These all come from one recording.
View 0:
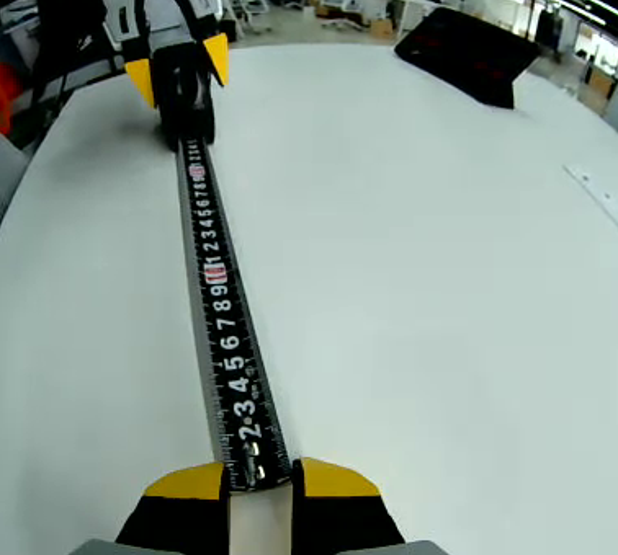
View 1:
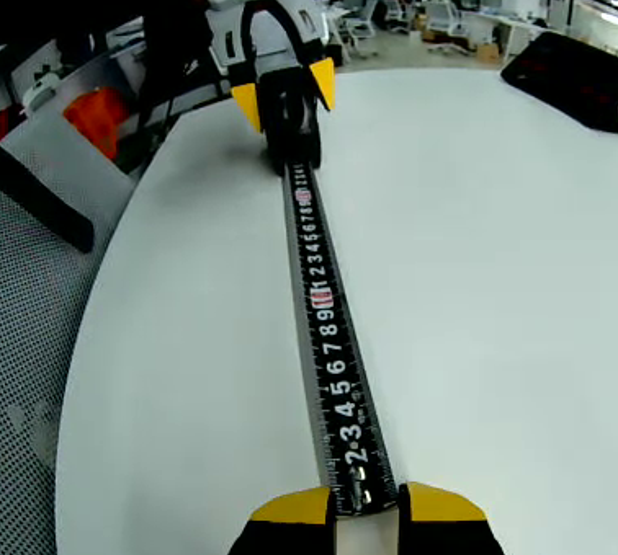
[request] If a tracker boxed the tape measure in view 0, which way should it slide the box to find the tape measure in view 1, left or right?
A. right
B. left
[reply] A.
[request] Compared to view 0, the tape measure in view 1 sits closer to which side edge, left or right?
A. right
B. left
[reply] A.
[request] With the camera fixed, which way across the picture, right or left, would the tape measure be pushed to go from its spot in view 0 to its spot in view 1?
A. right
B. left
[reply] A.
